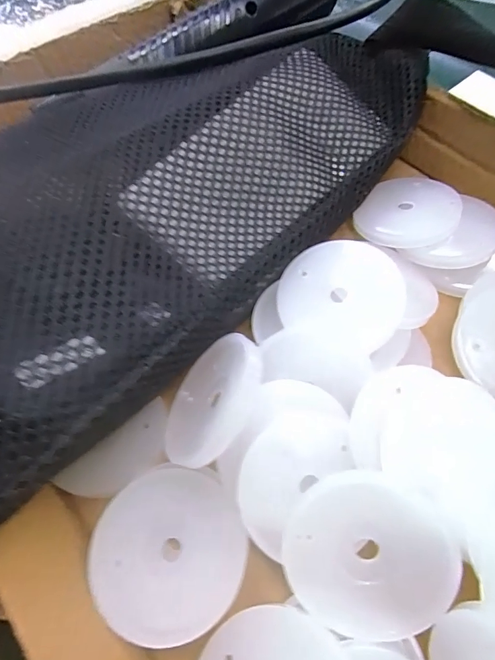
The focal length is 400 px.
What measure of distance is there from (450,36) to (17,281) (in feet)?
0.725

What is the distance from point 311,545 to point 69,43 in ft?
0.984

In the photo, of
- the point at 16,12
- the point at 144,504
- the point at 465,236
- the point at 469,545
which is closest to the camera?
the point at 469,545

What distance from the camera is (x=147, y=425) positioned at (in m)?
0.165

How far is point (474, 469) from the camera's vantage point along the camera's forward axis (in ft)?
0.405

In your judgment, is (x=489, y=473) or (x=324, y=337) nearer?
(x=489, y=473)

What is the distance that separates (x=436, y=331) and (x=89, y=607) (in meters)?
0.172

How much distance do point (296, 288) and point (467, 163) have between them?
0.126 metres

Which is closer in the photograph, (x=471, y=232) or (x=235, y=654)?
(x=235, y=654)

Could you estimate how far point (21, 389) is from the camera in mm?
124

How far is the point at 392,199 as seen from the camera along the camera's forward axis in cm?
21.2

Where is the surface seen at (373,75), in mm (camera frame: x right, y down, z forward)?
(68, -138, 218)

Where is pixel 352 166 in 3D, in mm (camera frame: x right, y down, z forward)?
(52, -81, 198)

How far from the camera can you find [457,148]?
21.3 cm

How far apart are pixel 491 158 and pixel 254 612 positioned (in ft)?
0.743

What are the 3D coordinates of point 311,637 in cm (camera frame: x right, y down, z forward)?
(1.9, 9.4, 12.3)

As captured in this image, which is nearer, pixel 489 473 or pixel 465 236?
pixel 489 473

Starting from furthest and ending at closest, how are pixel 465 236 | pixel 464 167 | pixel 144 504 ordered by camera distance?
pixel 464 167 → pixel 465 236 → pixel 144 504

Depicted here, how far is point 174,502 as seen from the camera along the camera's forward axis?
14.6 cm

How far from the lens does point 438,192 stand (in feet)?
0.674

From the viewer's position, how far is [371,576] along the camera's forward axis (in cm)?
12.7

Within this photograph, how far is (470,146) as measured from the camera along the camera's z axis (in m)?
0.207

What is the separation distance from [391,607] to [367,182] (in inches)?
6.91
